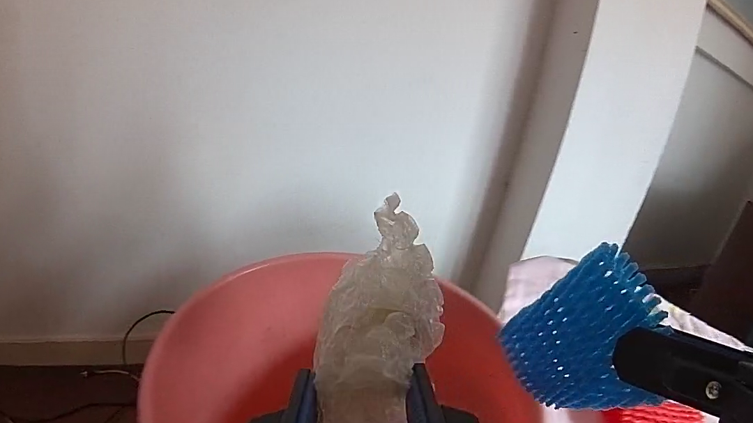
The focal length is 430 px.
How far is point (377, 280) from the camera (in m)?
0.131
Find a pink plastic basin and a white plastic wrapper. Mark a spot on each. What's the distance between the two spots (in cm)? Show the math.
Pink plastic basin: at (225, 360), depth ~ 28.9 cm
White plastic wrapper: at (380, 326), depth ~ 12.3 cm
Difference in the image plane ~ 11.4 cm
Depth difference = 28.9 - 12.3 = 16.6 cm
Total distance = sqrt(difference in the image plane**2 + depth difference**2) = sqrt(11.4**2 + 16.6**2) = 20.1 cm
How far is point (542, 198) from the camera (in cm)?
66.9
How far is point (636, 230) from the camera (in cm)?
117.5
